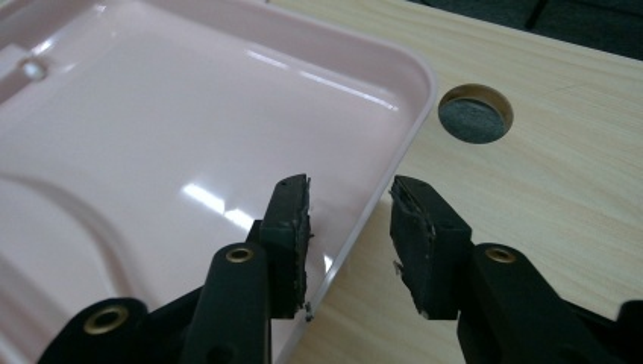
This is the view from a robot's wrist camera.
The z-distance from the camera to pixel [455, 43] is 25.6 centimetres.
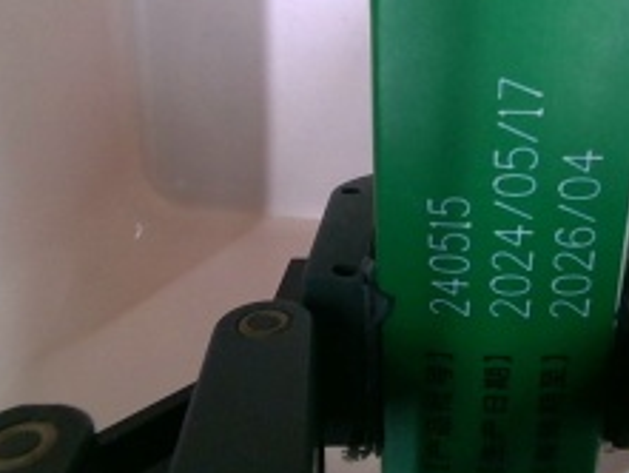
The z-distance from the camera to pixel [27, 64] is 17.9 centimetres.
